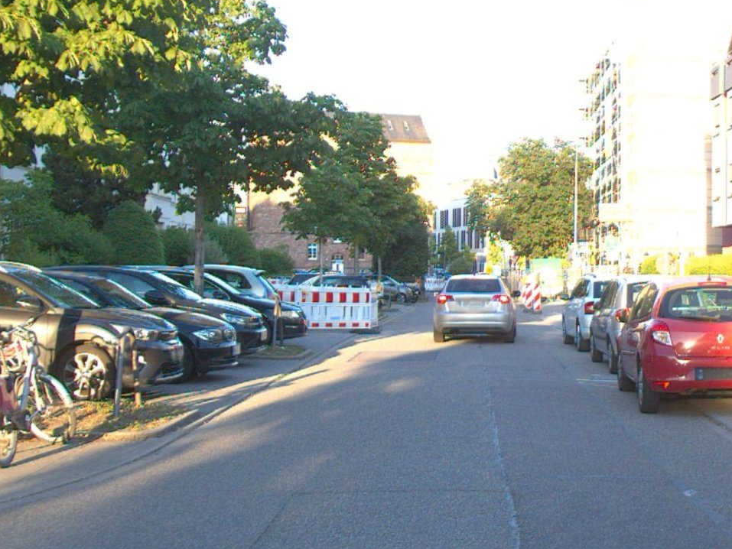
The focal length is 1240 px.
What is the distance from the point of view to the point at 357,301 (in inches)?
1254

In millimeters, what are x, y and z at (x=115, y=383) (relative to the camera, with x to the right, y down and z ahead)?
(-2847, 1184, 14608)

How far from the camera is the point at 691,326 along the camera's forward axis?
1335 centimetres

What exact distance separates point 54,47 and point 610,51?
68077mm

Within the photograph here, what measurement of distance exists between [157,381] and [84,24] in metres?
4.30

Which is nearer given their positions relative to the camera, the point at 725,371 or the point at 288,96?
the point at 725,371

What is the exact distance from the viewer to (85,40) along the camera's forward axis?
39.0 ft

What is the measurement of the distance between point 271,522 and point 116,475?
2.55 meters

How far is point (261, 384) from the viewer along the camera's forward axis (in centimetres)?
1769

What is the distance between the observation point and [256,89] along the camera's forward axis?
23350 mm

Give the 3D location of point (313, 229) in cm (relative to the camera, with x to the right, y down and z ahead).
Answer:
(-169, -142, 4106)

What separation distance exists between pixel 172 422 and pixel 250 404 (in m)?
2.63

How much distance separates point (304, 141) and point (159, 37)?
9.12m

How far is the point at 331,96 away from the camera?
76.5ft

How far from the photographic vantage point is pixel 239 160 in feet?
73.4

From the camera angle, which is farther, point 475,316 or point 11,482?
point 475,316

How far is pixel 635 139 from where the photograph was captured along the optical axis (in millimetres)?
70829

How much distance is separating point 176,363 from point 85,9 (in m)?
4.44

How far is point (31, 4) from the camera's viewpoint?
45.3ft

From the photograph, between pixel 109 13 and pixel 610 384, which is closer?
pixel 109 13

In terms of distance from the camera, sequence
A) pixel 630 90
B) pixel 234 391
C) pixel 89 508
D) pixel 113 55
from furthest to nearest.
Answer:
1. pixel 630 90
2. pixel 234 391
3. pixel 113 55
4. pixel 89 508

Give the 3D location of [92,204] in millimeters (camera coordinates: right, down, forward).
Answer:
(-9674, -2388, 45440)

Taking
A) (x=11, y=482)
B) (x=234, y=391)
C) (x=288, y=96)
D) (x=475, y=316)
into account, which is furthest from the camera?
(x=475, y=316)
